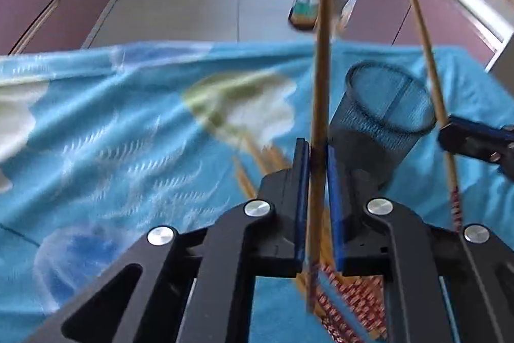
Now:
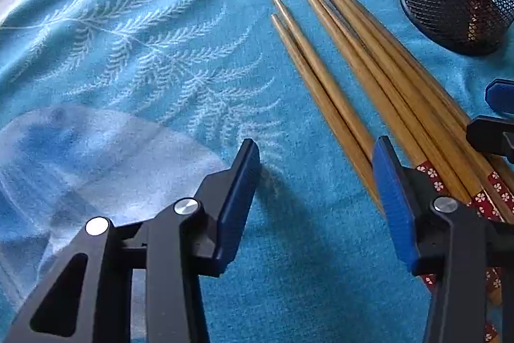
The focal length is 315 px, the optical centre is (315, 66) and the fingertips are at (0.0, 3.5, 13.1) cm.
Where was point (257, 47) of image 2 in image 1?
[225, 193]
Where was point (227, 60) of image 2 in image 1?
[208, 203]
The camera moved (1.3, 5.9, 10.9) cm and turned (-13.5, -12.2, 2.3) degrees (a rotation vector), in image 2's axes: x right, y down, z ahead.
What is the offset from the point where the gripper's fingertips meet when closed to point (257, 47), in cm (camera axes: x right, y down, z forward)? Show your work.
Match in image 1: (225, 193)
Lens distortion: too large to triangulate
Depth ~ 16.4 cm
Right of the camera = (x - centre x) * depth / focal length = (257 - 315) * 16.4 / 315 = -3.0 cm
Down from the camera = (y - centre y) * depth / focal length = (47 - 66) * 16.4 / 315 = -1.0 cm
Offset = (right, down, depth) - fingertips = (-3.0, -1.0, 16.4) - (0.0, 3.5, 13.1) = (-3.0, -4.5, 3.3) cm
Between the fingers? no
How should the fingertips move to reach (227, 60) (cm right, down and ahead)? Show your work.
Match in image 1: (208, 203)
Lens distortion: too large to triangulate
Depth ~ 15.6 cm
Right of the camera = (x - centre x) * depth / focal length = (227 - 315) * 15.6 / 315 = -4.4 cm
Down from the camera = (y - centre y) * depth / focal length = (60 - 66) * 15.6 / 315 = -0.3 cm
Offset = (right, down, depth) - fingertips = (-4.4, -0.3, 15.6) - (0.0, 3.5, 13.1) = (-4.4, -3.8, 2.5) cm
Between the fingers? no
